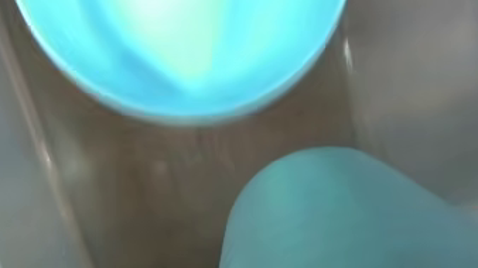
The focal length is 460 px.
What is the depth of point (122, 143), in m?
0.226
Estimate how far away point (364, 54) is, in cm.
23.5
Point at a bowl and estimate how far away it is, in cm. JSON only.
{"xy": [177, 6], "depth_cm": 19.9}
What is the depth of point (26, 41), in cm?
21.2
